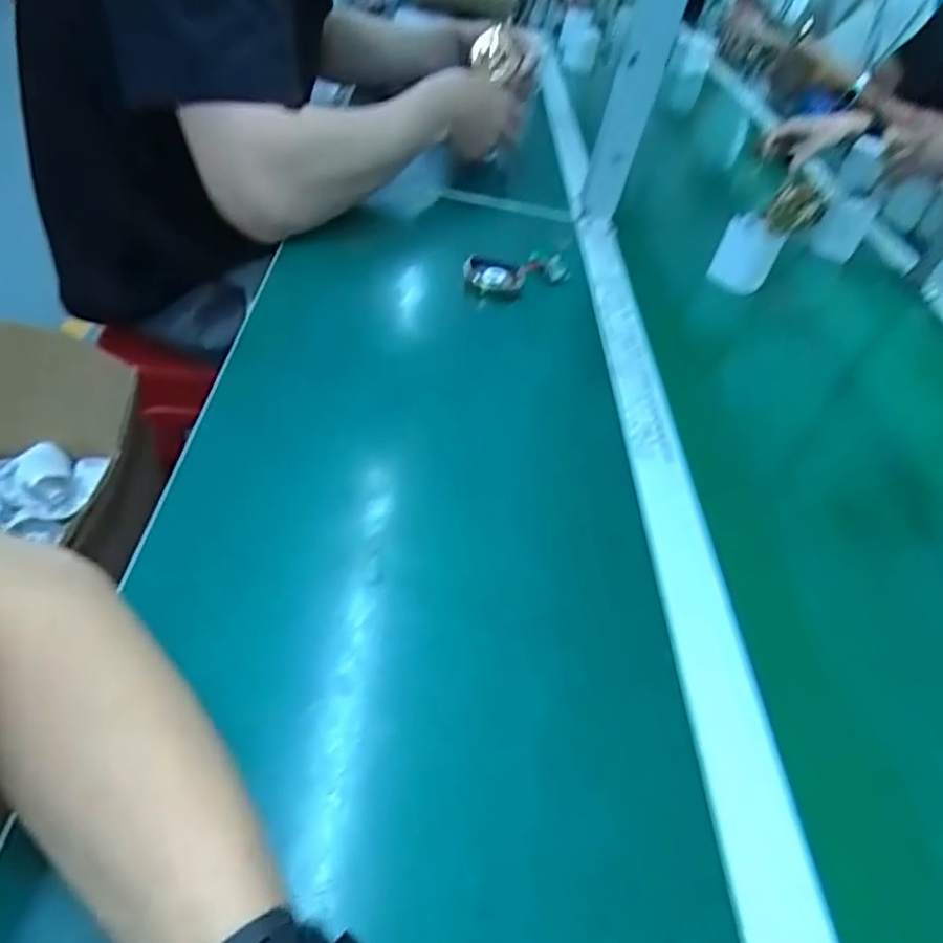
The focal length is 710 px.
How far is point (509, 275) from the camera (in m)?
0.666
